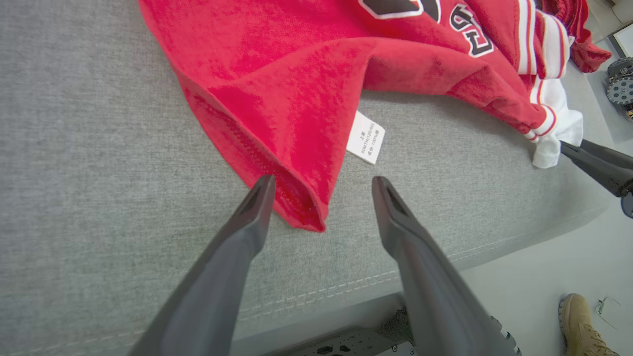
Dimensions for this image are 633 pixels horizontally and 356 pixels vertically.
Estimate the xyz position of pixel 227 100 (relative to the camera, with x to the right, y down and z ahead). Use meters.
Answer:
(-0.040, -0.032, 0.110)

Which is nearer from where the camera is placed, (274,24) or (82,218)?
(82,218)

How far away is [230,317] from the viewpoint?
0.212 feet

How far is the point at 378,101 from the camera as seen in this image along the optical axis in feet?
0.530

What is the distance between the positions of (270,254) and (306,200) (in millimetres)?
34

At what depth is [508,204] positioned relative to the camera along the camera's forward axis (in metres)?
0.213

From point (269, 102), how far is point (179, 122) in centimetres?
4.4

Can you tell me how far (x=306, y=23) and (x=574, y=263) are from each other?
107.4 centimetres

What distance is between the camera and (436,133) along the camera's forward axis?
181 mm

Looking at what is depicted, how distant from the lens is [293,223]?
12.4cm

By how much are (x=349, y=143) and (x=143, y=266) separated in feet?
0.396

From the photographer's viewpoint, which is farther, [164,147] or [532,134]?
[532,134]

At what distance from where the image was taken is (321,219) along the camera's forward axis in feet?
0.408

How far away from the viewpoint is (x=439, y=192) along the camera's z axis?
0.176 metres

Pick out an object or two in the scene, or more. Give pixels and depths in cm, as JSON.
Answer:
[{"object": "white label", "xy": [365, 136], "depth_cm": 15.2}]

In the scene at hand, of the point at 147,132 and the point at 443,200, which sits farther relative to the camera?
the point at 443,200

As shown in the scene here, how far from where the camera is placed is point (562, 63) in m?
0.213

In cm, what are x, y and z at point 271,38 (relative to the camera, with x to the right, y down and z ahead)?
(-2.5, -7.3, 13.3)
